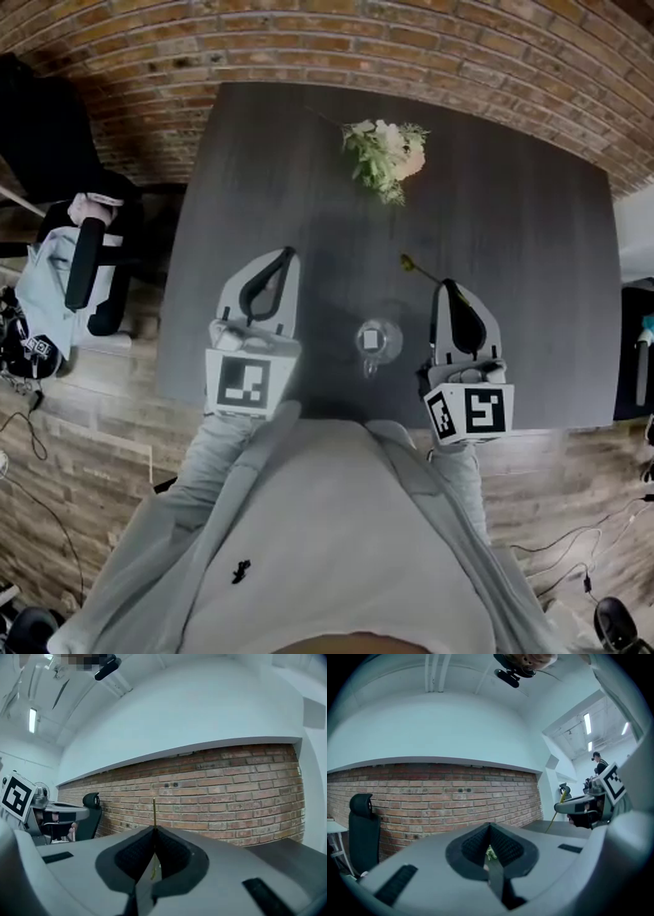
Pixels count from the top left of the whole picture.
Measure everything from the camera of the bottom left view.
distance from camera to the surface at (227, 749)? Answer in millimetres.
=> 569 millimetres
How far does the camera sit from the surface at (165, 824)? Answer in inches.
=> 26.0 inches
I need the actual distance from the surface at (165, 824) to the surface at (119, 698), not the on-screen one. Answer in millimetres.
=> 1959 millimetres
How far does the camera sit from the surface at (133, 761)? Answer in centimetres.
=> 77.6 centimetres
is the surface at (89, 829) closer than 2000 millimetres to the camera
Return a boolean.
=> true
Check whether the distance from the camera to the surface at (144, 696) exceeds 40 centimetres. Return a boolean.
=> true
